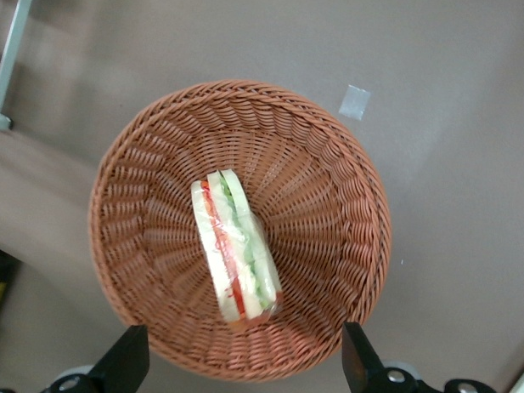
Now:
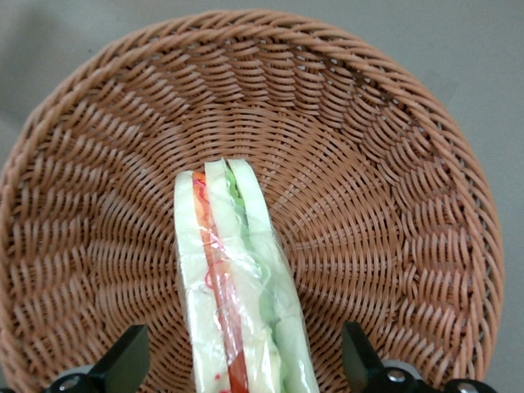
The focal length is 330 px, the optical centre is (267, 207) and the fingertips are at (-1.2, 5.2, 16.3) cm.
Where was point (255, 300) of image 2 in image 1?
[241, 253]
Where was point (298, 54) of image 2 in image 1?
[253, 102]
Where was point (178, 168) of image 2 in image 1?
[191, 178]
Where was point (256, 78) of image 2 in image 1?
[231, 116]
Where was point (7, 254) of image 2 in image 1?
[100, 221]
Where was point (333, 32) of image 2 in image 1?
[271, 89]
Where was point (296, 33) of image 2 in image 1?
[249, 93]
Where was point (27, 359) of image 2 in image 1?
[114, 281]
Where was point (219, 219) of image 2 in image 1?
[219, 211]
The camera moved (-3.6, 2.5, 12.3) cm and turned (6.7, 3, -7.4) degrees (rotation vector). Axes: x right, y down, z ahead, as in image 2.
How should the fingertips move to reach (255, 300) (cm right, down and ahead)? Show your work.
Match in image 1: (241, 253)
Lens distortion: small
Corrected for the turn = (241, 253) rotated by (-6.7, -3, 7.4) degrees = (214, 288)
Parallax in x = 214 - 255 = -41 px
Pixels from centre = 214 - 267 = -53 px
Depth = (focal length * move right - pixels from centre * move ahead) / parallax = (330 * (-3.6) - (-53) * 12.3) / (-41) = (-1188 - (-651.9)) / (-41) = -536.1 / (-41) = 13.1 cm
Right of the camera = (x - centre x) * depth / focal length = (255 - 267) * 13.1 / 330 = -0.5 cm
Down from the camera = (y - centre y) * depth / focal length = (300 - 207) * 13.1 / 330 = 3.7 cm
Offset = (right, down, depth) - fingertips = (-0.5, 3.7, 13.1) - (-1.2, 5.2, 16.3) = (0.7, -1.5, -3.2) cm
Between the fingers? no
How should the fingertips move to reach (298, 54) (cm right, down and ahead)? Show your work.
Match in image 1: (253, 102)
Lens distortion: small
Corrected for the turn = (253, 102) rotated by (-6.7, -3, 7.4) degrees = (247, 141)
Parallax in y = 141 - 54 = 87 px
Pixels from centre = 141 - 207 = -66 px
Depth = (focal length * move down - pixels from centre * move ahead) / parallax = (330 * 2.5 - (-66) * 12.3) / 87 = (825 - (-811.8)) / 87 = 1636.8 / 87 = 18.8 cm
Right of the camera = (x - centre x) * depth / focal length = (298 - 267) * 18.8 / 330 = 1.8 cm
Down from the camera = (y - centre y) * depth / focal length = (54 - 207) * 18.8 / 330 = -8.7 cm
Offset = (right, down, depth) - fingertips = (1.8, -8.7, 18.8) - (-1.2, 5.2, 16.3) = (3.0, -13.9, 2.5) cm
Between the fingers? no
